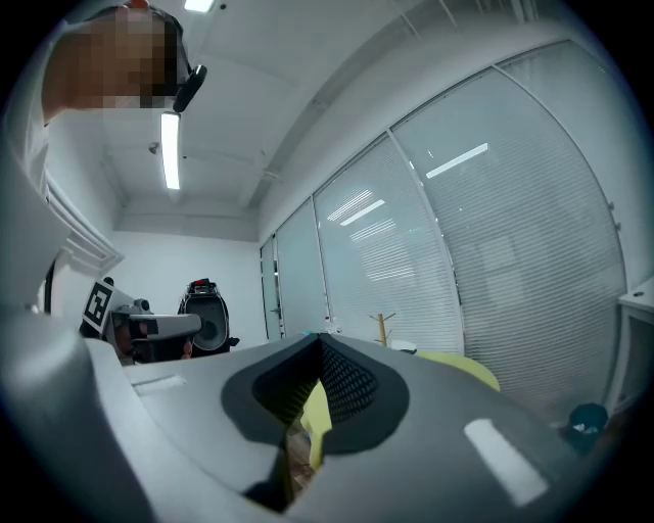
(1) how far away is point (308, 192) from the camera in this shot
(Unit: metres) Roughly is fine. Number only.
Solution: 1.85
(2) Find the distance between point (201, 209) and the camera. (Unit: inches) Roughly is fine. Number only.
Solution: 105
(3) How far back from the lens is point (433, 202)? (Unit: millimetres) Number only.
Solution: 816
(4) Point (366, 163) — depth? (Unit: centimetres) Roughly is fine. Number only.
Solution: 123
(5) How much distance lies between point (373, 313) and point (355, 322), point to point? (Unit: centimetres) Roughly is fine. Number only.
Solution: 22
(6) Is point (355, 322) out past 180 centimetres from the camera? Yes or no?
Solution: no
